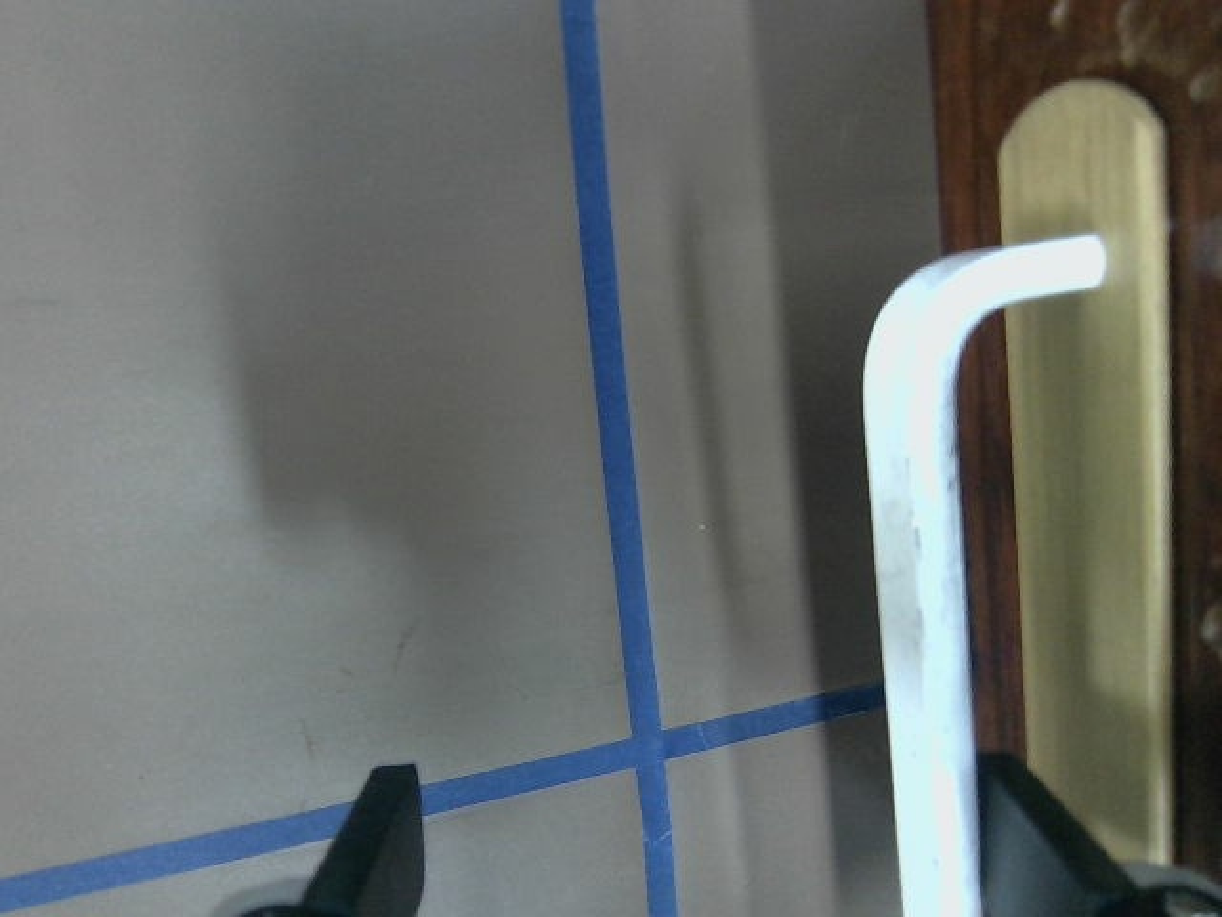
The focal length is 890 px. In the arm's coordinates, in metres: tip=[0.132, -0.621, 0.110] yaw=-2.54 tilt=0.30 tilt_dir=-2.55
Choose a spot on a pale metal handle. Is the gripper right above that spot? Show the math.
Pale metal handle: at (915, 575)
Going straight down, the gripper lands at: (549, 611)
Error right in the image: about 0.029 m
Error up in the image: about 0.042 m
Image right, in the arm's axes = (cos(yaw), sin(yaw)) = (cos(-2.54), sin(-2.54)) = (-0.824, -0.566)
Image up, in the arm's axes = (-sin(yaw), cos(yaw)) = (0.566, -0.824)
Move = error right * image right + error up * image up = 0.029 * (-0.824, -0.566) + 0.042 * (0.566, -0.824) = (0.000, -0.051) m
Target = tip + move = (0.132, -0.621) + (0.000, -0.051) = (0.132, -0.672) m
Length of the move = sqrt(0.000^2 + (-0.051)^2) = 0.051 m
Lined up (within 0.02 m)? 0.051 >= 0.02, so no
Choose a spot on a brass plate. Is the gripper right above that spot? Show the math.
Brass plate: at (1089, 480)
Going straight down, the gripper lands at: (549, 611)
Error right in the image: about 0.065 m
Error up in the image: about 0.054 m
Image right, in the arm's axes = (cos(yaw), sin(yaw)) = (cos(-2.54), sin(-2.54)) = (-0.824, -0.566)
Image up, in the arm's axes = (-sin(yaw), cos(yaw)) = (0.566, -0.824)
Move = error right * image right + error up * image up = 0.065 * (-0.824, -0.566) + 0.054 * (0.566, -0.824) = (-0.023, -0.081) m
Target = tip + move = (0.132, -0.621) + (-0.023, -0.081) = (0.109, -0.702) m
Length of the move = sqrt((-0.023)^2 + (-0.081)^2) = 0.084 m
Lined up (within 0.02 m)? 0.084 >= 0.02, so no
